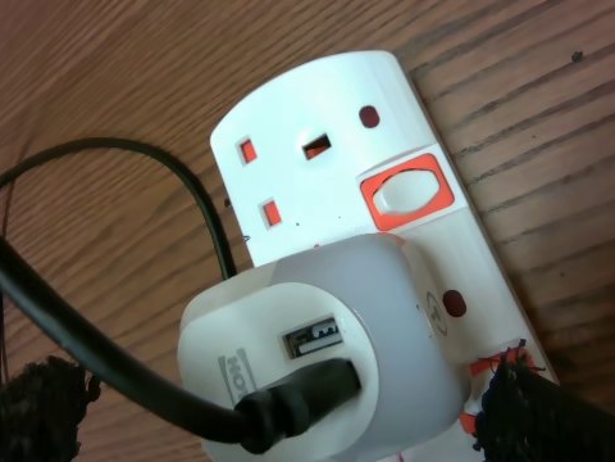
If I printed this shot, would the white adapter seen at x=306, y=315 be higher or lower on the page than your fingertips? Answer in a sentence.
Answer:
The white adapter seen at x=306, y=315 is higher in the shot.
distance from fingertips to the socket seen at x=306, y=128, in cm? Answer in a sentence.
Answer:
The separation between the fingertips and the socket seen at x=306, y=128 measures 7.1 centimetres.
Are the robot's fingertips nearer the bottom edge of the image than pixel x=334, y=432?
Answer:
No.
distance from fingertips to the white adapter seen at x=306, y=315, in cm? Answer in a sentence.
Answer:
The separation between the fingertips and the white adapter seen at x=306, y=315 measures 2.0 centimetres.
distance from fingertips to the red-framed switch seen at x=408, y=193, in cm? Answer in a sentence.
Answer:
The separation between the fingertips and the red-framed switch seen at x=408, y=193 measures 5.7 centimetres.
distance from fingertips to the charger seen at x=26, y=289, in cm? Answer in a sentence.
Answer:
The separation between the fingertips and the charger seen at x=26, y=289 measures 5.9 centimetres.
